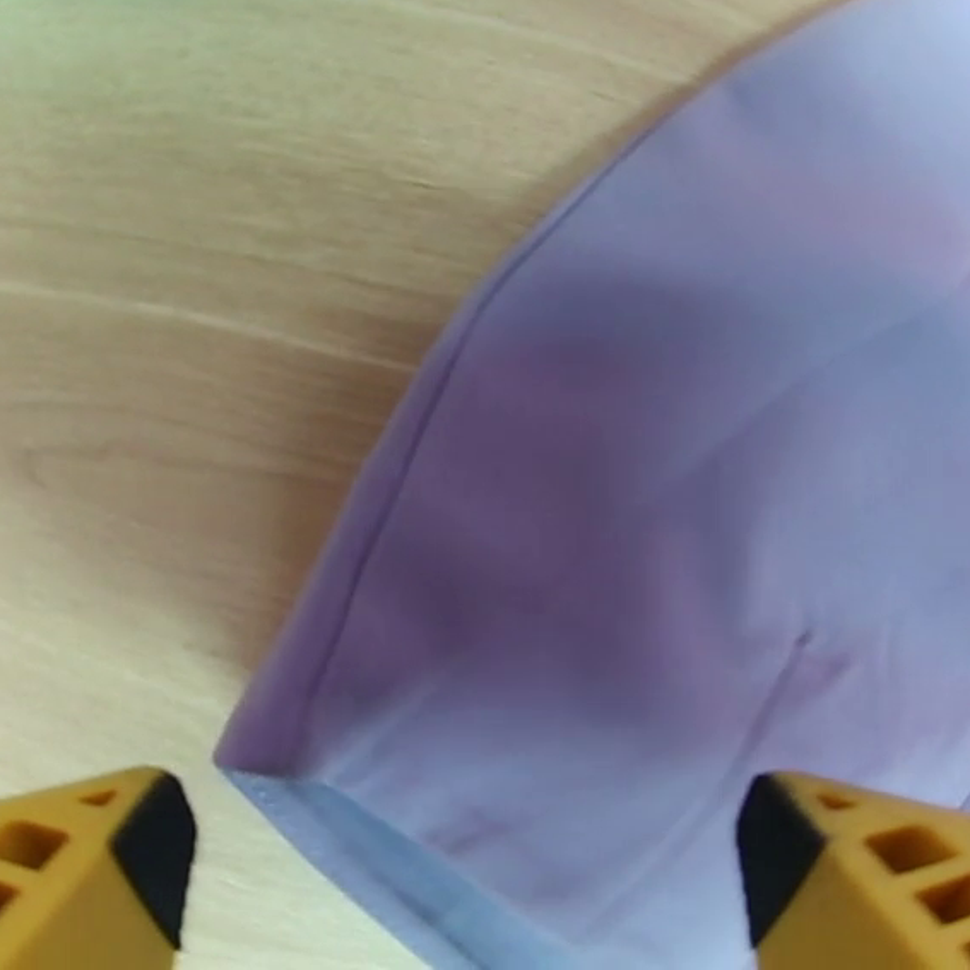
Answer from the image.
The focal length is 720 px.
- My fingers need to get to the mauve garment seen at (x=751, y=485). Left or right, up or down, forward or back, by how much each?
(A) right 6.4 cm, up 1.1 cm, forward 7.4 cm
(B) left 6.4 cm, up 1.1 cm, forward 7.4 cm
- (A)
